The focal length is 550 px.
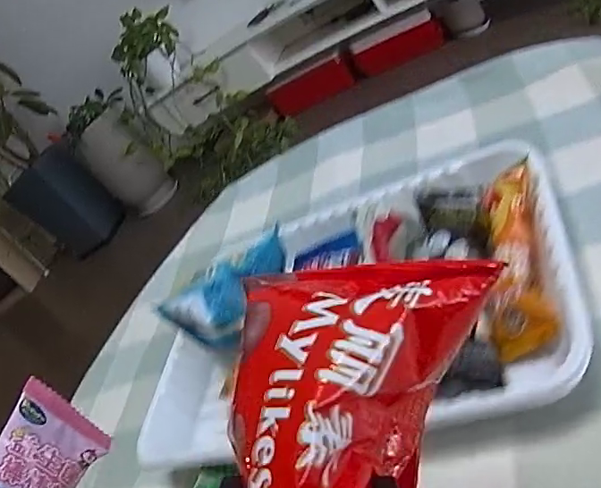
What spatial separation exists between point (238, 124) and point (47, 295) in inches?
57.23

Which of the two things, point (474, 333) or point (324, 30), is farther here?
point (324, 30)

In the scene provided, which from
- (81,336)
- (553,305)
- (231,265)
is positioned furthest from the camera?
(81,336)

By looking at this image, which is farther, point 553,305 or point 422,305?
point 553,305

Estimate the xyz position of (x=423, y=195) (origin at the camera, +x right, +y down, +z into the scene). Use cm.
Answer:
(7.9, -3.3, 35.2)

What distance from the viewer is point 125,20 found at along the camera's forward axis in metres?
2.123

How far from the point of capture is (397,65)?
6.950ft

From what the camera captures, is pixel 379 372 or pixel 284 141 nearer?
pixel 379 372

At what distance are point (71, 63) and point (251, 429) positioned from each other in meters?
2.720

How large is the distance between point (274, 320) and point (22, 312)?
3.126 metres

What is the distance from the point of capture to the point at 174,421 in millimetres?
349

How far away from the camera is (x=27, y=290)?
2.996 metres

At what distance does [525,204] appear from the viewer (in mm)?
291

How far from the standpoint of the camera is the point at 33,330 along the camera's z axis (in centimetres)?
248.3

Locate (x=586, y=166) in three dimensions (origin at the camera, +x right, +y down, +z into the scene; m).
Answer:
(0.190, -0.060, 0.333)

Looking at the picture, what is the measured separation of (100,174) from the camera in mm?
2431

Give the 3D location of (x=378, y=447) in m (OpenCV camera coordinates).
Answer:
(0.016, 0.041, 0.106)

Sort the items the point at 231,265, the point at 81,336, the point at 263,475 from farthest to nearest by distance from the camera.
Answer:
the point at 81,336, the point at 231,265, the point at 263,475

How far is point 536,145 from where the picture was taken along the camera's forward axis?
0.382 metres

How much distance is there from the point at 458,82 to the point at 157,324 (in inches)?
14.72

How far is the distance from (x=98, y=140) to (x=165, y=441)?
2.219 meters

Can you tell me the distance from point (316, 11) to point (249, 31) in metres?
0.292

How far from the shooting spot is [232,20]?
2252 mm
